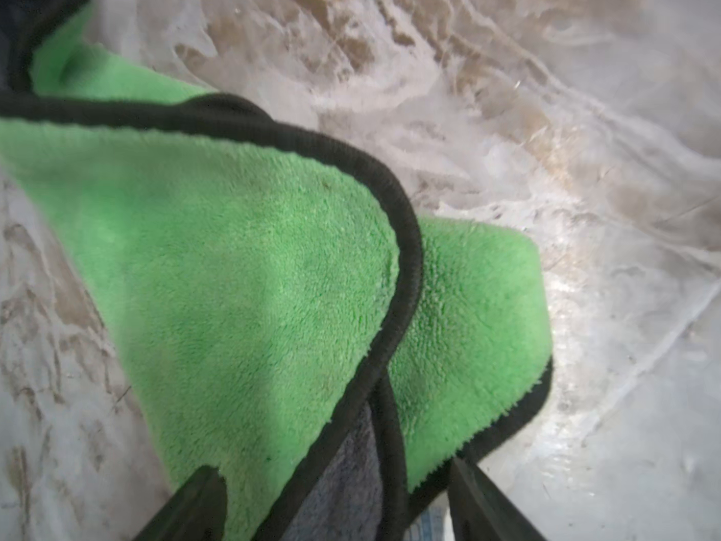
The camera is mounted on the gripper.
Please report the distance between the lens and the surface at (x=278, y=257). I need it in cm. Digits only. 12.7
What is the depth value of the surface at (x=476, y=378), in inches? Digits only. 4.4
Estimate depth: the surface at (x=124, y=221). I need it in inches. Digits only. 5.3
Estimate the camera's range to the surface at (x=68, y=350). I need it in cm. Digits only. 14.3
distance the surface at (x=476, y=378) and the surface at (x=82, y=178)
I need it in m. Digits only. 0.162
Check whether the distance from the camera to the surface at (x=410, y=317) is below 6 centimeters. Nope
